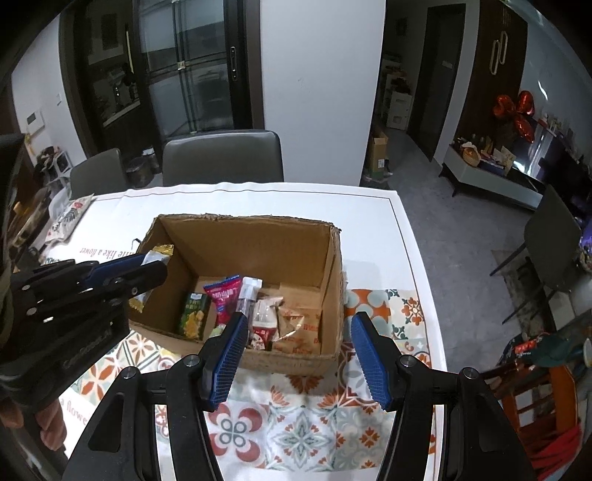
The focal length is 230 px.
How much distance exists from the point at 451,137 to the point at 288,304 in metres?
2.407

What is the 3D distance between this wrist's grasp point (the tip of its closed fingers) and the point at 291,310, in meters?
0.171

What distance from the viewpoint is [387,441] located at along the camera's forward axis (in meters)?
0.215

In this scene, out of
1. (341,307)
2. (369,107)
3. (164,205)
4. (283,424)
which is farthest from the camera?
(369,107)

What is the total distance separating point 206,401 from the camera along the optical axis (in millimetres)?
59

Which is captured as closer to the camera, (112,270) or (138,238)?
(112,270)

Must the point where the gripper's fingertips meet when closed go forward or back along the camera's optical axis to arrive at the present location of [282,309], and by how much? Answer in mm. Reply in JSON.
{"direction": "forward", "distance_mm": 173}

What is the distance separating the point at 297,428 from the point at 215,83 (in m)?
1.498

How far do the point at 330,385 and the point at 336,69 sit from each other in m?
1.236

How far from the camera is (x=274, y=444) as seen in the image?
0.718 feet

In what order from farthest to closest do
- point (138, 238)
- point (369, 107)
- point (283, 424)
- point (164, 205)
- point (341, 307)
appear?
point (369, 107)
point (164, 205)
point (138, 238)
point (283, 424)
point (341, 307)

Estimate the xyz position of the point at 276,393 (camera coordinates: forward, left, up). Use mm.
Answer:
(265, 31, -186)

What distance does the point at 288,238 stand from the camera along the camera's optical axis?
268 millimetres

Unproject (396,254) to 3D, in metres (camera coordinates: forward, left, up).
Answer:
(0.416, -0.189, 0.002)

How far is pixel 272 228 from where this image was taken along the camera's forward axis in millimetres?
257

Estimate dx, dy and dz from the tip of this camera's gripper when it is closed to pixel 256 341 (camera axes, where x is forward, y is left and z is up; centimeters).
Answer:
(15.4, 5.8, -7.8)

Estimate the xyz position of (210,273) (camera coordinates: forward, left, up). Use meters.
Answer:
(0.353, 0.145, -0.030)

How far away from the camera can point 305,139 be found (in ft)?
3.860

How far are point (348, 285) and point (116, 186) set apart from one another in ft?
2.857

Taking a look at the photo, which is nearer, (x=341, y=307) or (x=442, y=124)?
(x=341, y=307)

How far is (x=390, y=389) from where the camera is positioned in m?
0.065

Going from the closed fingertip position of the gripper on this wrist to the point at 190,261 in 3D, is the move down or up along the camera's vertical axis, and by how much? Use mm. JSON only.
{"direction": "up", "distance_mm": 26}

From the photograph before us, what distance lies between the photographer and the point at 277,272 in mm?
331

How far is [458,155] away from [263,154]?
6.446 ft

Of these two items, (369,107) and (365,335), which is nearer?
(365,335)

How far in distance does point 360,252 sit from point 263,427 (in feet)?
1.101

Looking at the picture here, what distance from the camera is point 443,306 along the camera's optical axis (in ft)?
3.650
